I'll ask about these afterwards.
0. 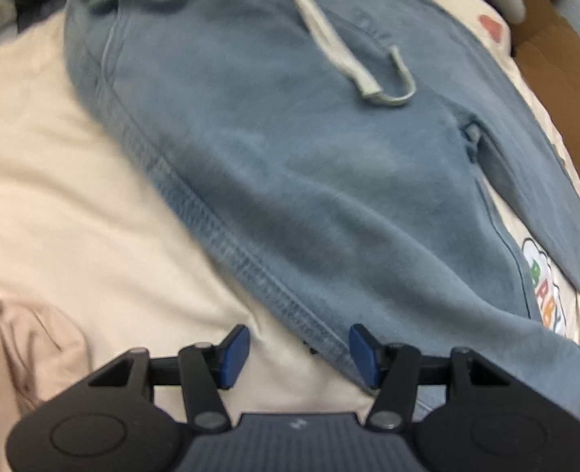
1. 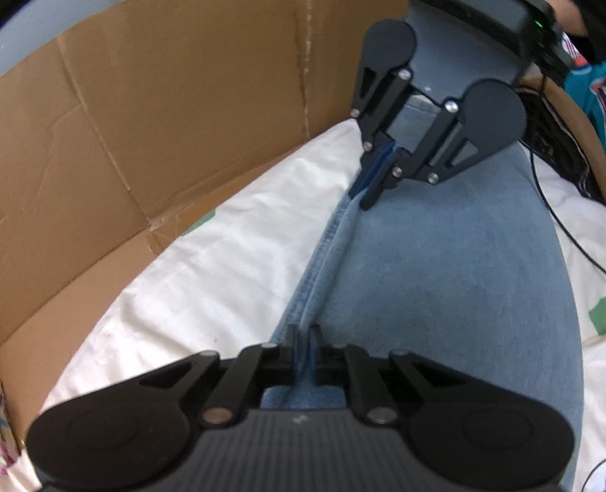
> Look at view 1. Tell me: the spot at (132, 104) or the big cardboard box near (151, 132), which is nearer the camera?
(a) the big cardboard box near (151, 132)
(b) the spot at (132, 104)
b
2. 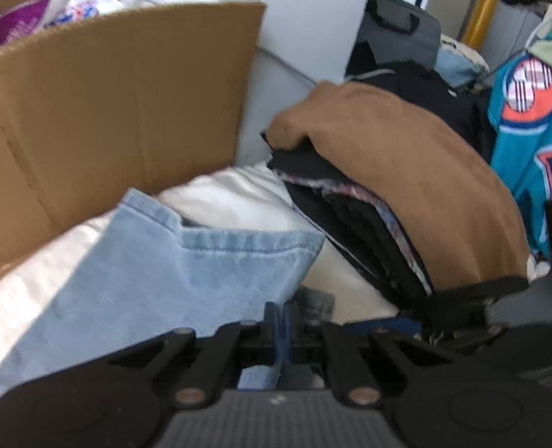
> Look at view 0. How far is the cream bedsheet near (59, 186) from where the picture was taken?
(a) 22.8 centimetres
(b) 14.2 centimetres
b
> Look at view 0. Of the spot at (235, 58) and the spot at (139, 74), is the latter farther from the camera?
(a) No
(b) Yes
a
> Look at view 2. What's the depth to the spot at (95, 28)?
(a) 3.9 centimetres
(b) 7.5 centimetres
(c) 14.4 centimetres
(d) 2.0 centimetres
c
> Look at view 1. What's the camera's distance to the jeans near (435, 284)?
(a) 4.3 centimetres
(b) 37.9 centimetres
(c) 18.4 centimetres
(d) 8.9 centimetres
c
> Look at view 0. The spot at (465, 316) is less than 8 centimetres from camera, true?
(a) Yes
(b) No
b
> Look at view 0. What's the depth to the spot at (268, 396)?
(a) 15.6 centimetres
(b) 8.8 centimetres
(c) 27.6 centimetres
a
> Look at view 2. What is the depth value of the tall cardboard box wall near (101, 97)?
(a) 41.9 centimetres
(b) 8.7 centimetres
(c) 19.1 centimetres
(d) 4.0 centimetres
c
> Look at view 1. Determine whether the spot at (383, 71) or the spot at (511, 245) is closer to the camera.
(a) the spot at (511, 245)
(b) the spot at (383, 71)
b
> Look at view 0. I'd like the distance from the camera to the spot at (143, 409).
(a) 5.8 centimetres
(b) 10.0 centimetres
a
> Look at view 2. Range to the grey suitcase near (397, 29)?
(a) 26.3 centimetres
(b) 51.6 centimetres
b
